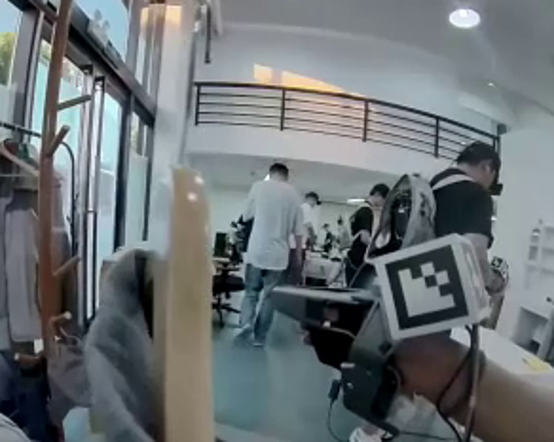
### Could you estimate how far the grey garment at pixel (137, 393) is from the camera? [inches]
approximately 3 inches

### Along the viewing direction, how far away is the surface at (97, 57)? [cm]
approximately 201 centimetres

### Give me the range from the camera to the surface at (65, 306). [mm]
approximately 921 millimetres

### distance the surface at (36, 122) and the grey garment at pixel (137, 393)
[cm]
approximately 202 centimetres

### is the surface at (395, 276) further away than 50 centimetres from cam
no

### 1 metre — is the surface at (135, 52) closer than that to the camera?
no

